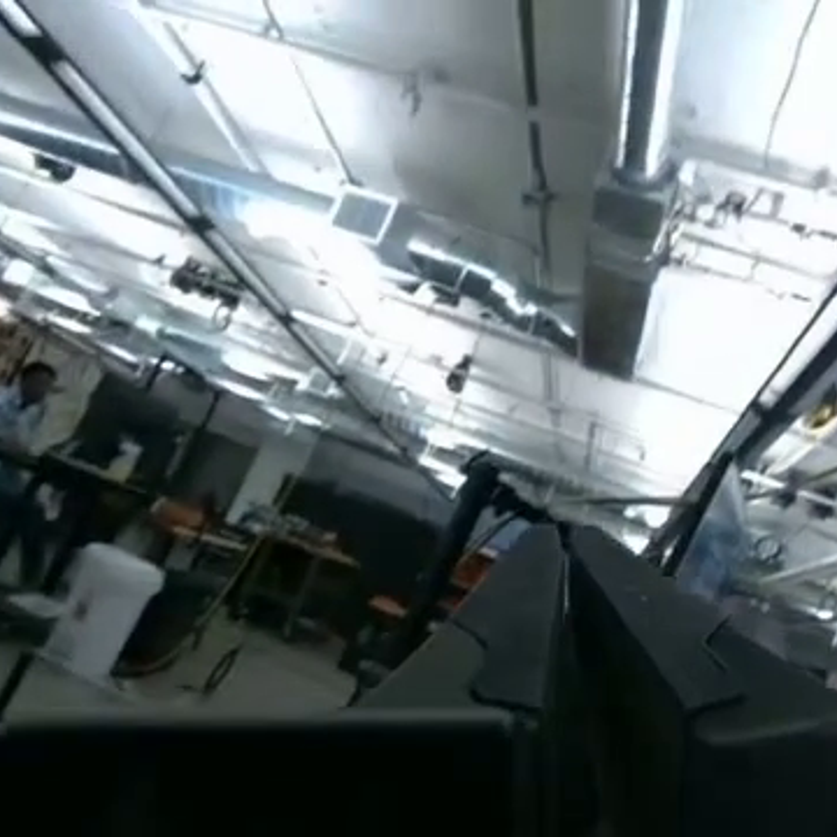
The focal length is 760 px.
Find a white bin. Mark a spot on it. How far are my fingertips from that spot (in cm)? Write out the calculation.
Where the fingertips would meet: pixel (566, 557), depth ≈ 11.0 cm
White bin: pixel (115, 582), depth ≈ 400.2 cm
Forward = object depth − fingertip depth = 400.2 − 11.0 = 389.2 cm
Right of the fingertips ≈ -205.2 cm
Down from the fingertips ≈ 81.9 cm
Distance = √(forward² + right² + down²) = √(389.2² + (-205.2)² + 81.9²) = 447.5 cm
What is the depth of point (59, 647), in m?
3.917
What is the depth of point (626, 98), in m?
2.470
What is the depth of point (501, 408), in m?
5.432
